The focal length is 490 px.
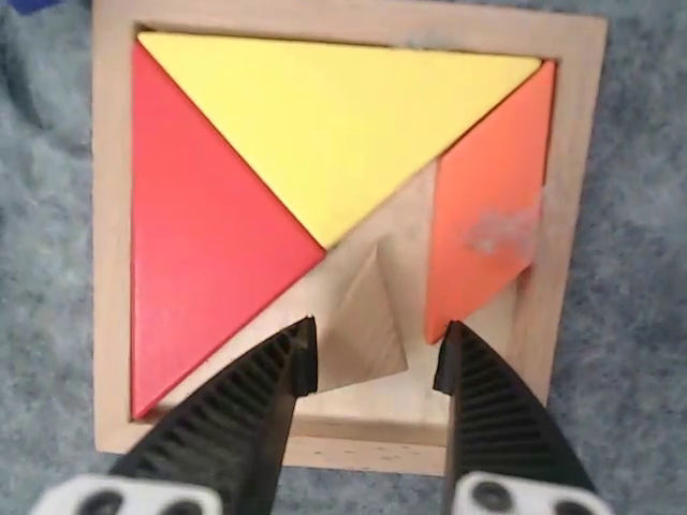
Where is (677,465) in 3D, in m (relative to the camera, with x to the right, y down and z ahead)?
(0.098, 0.062, 0.140)

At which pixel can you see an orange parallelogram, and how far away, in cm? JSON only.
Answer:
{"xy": [490, 225], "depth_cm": 12.4}

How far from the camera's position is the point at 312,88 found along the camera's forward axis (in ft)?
0.388

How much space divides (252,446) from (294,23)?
3.73 inches

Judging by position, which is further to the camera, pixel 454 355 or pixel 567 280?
pixel 567 280

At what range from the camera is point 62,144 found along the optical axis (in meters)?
0.130

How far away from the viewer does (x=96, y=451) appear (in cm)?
14.6

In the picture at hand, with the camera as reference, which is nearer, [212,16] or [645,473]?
[212,16]

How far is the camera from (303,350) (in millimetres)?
110

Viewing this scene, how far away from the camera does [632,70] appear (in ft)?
0.406

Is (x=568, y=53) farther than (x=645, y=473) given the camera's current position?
No

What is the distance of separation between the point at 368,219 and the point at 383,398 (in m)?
0.052

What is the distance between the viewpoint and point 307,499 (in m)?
0.146

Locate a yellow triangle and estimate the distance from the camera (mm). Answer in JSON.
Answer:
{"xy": [334, 129], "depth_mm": 120}

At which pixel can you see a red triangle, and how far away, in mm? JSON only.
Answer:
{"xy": [205, 248], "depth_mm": 125}

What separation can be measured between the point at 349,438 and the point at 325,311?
0.117 ft

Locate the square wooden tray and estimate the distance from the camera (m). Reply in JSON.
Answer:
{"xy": [107, 321], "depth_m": 0.129}

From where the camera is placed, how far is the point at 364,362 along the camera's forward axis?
13.1 cm

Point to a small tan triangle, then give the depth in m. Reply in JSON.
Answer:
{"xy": [365, 318], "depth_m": 0.130}

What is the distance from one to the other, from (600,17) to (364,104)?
63 mm

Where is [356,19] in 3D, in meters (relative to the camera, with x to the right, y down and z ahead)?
(0.004, -0.056, 0.117)

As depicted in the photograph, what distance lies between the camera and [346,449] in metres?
0.135
